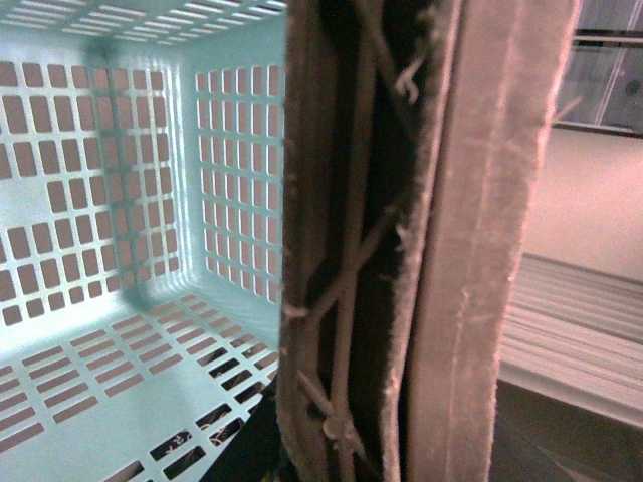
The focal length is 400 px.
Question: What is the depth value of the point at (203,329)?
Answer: 32.2 cm.

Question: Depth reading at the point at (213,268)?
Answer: Somewhere near 35.8 cm.

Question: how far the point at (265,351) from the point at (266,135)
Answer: About 15.9 cm, straight-line.

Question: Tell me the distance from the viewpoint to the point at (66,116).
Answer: Looks like 26.5 cm.

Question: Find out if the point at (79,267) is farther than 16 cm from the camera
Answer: Yes.

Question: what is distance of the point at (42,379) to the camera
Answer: 26.9 cm or so.

